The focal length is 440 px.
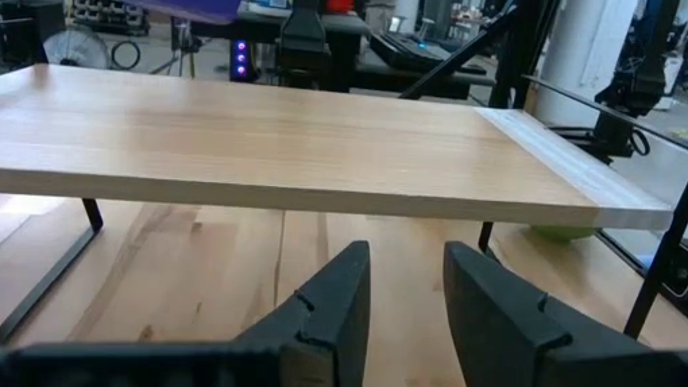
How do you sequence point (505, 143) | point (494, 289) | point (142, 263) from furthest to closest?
point (142, 263) → point (505, 143) → point (494, 289)

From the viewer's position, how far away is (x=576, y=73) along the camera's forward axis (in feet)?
8.010

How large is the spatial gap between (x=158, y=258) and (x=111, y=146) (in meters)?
0.181

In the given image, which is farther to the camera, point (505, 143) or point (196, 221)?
point (196, 221)

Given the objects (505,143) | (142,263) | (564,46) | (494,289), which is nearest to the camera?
(494,289)

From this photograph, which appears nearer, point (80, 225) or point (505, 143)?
point (505, 143)

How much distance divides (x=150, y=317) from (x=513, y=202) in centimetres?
26.3

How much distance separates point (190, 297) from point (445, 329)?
0.201m

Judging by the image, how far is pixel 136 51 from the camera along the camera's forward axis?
236.8 centimetres

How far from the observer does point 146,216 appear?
43.4 cm

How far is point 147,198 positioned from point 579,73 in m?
2.762

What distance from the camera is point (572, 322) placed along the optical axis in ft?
0.207

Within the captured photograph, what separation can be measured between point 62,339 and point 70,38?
2012mm

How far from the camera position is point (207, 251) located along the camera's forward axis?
0.399m

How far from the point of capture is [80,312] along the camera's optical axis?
321mm

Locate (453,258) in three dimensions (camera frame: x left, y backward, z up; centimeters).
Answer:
(-2.4, -9.3, -1.4)

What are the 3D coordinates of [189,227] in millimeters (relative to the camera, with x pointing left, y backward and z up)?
(147, -427, -32)

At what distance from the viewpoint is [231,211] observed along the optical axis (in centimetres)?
45.8

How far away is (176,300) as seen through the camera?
0.341 m

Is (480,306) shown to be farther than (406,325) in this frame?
No

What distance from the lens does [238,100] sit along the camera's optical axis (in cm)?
32.0

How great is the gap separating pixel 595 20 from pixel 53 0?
282.9 cm

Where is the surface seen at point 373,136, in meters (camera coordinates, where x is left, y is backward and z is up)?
(-0.019, -0.282, 0.037)
